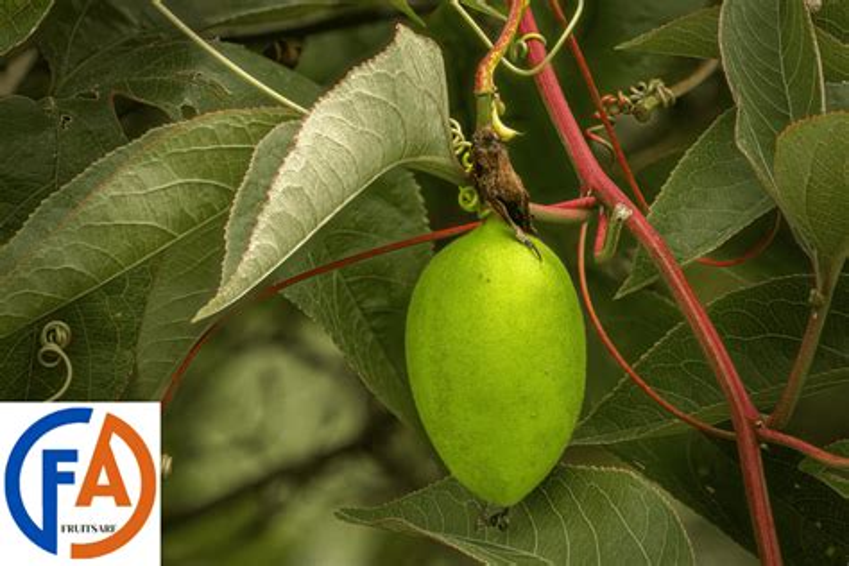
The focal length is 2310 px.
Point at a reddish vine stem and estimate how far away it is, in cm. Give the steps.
Location: (337, 265)
Edge pixels: (162, 398), (591, 197)
Size in pixels = sqrt((591 - 162)**2 + (398 - 197)**2) = 474 px
Real size ~ 9.9 cm
Depth = focal length * real size / size in pixels = 2310 * 9.9 / 474 = 48.2 cm
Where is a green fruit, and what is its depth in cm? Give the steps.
Location: (497, 359)
Edge pixels: (489, 219), (504, 502)
Size in pixels = sqrt((504 - 489)**2 + (502 - 219)**2) = 283 px
Real size ~ 5.5 cm
Depth = focal length * real size / size in pixels = 2310 * 5.5 / 283 = 44.9 cm
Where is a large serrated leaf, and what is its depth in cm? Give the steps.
Location: (344, 156)
Edge pixels: (197, 314), (441, 60)
Size in pixels = sqrt((441 - 197)**2 + (314 - 60)**2) = 352 px
Real size ~ 6.4 cm
Depth = focal length * real size / size in pixels = 2310 * 6.4 / 352 = 42.0 cm
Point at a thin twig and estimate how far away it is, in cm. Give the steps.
Location: (622, 359)
Edge pixels: (579, 237), (726, 439)
Size in pixels = sqrt((726 - 579)**2 + (439 - 237)**2) = 250 px
Real size ~ 5.5 cm
Depth = focal length * real size / size in pixels = 2310 * 5.5 / 250 = 50.8 cm
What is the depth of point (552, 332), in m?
0.45
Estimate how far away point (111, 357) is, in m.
0.50
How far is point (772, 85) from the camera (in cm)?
49.0
